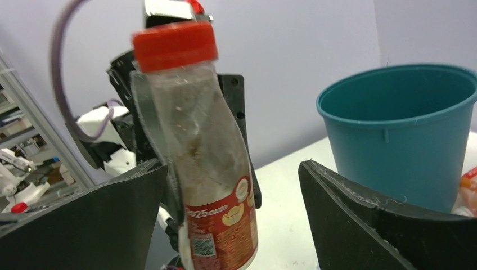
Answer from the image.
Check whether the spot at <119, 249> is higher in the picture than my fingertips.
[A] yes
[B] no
[B]
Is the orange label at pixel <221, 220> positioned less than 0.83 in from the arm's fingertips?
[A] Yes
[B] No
[B]
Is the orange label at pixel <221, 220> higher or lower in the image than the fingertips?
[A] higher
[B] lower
[B]
